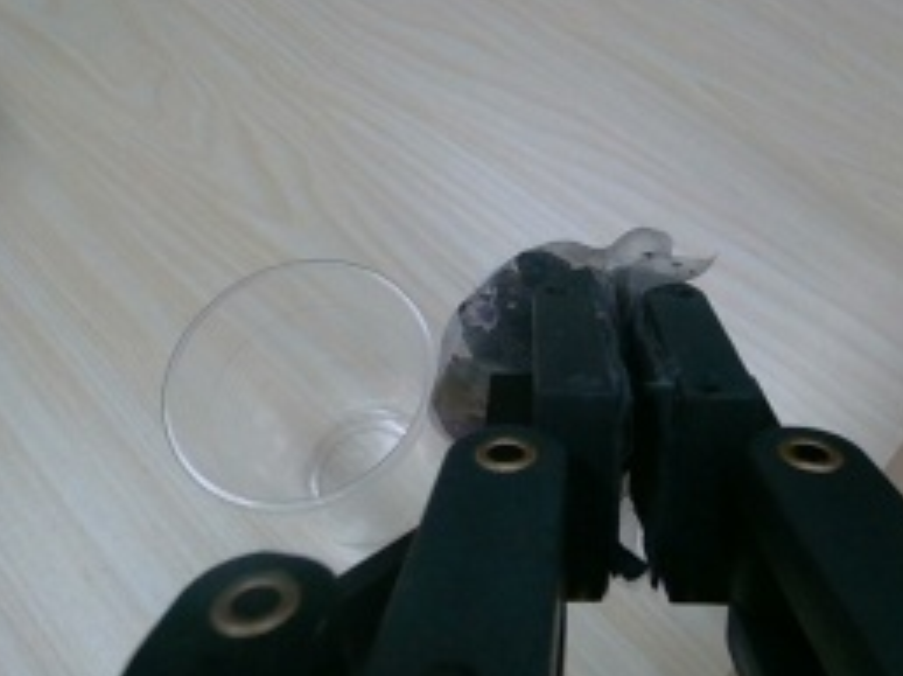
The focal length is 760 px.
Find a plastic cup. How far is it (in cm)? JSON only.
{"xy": [299, 383], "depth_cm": 25.4}
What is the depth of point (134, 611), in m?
0.254
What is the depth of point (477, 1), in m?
0.409
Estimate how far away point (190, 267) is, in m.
0.323
